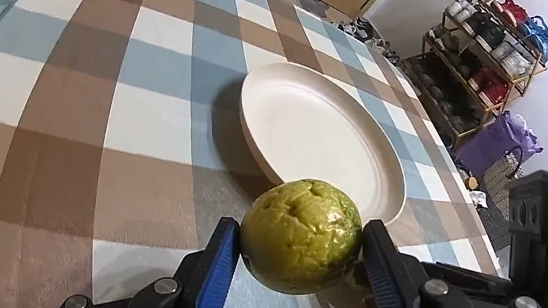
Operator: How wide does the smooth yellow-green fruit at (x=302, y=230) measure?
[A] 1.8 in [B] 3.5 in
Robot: [A] 1.8 in
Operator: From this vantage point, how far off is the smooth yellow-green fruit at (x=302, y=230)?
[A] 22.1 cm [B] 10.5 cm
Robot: [B] 10.5 cm
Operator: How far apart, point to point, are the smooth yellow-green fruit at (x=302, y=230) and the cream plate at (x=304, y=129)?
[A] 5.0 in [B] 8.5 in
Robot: [B] 8.5 in
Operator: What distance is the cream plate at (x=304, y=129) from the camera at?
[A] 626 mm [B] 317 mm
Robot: [B] 317 mm
